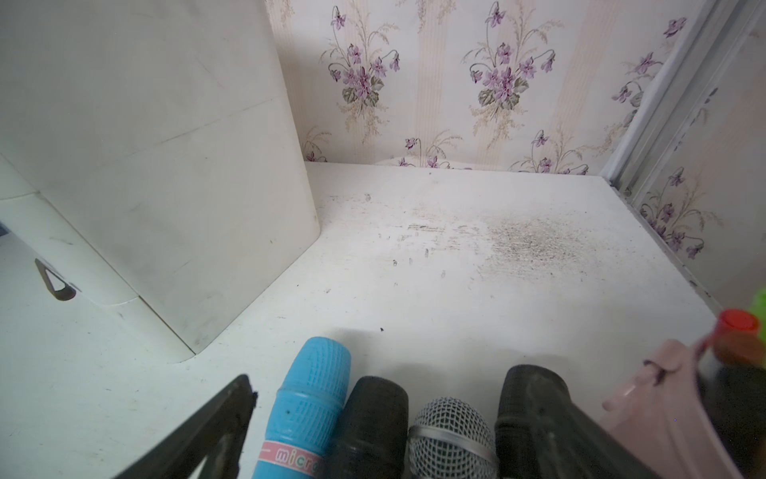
Is the blue microphone located at x=308, y=398 on the gripper's right or left side? Left
what's the in-plane offset to the black microphone located at x=373, y=414 from the tool tip's line 8 millimetres to the left, 72 millimetres down
Horizontal alignment with the pink pen cup requires moving which way, left or right? Right
How far must the jaws travel forward to reach the level of the blue microphone located at x=308, y=398? Approx. 44 millimetres
How far forward is the pink pen cup, measured from the fingertips along where the gripper points? Approx. 5 millimetres
